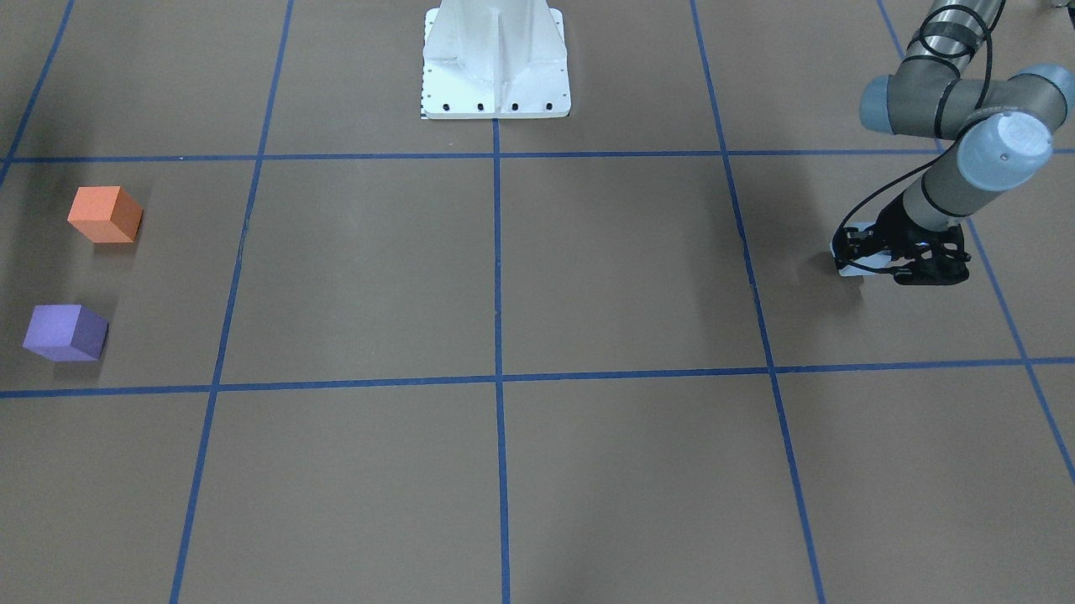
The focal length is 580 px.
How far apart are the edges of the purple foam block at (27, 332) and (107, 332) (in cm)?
8.5
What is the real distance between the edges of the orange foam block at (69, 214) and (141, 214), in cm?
8.7
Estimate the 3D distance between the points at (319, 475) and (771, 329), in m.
0.68
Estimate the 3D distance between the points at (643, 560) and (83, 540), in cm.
70.6
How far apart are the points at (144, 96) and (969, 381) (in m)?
1.43
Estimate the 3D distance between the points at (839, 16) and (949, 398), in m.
0.81
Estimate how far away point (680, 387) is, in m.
0.84
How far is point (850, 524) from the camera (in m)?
0.78
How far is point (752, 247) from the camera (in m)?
0.95
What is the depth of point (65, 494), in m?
0.75
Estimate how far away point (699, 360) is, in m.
0.86
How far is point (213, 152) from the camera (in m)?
0.97
